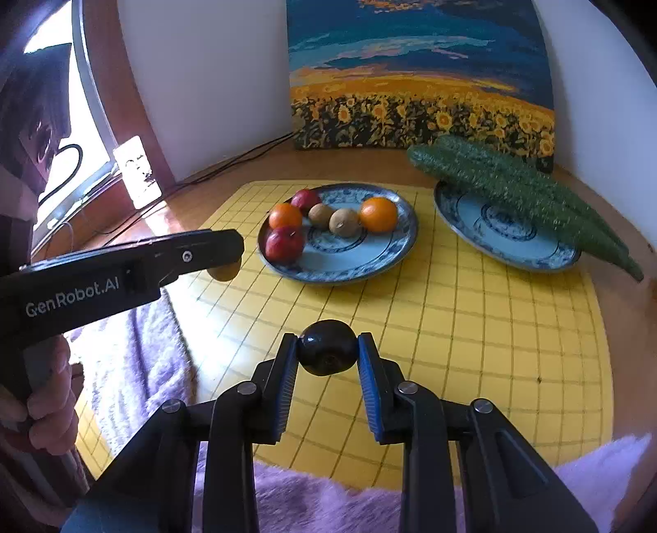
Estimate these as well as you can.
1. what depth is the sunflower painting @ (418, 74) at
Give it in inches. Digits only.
11.8
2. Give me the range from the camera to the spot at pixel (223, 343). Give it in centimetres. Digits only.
17.8
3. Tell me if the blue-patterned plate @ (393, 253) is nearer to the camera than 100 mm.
Nope.
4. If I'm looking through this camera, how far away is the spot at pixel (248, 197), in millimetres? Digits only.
332
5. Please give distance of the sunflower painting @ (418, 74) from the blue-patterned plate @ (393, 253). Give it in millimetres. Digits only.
347
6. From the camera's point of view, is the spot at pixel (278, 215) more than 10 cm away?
Yep.
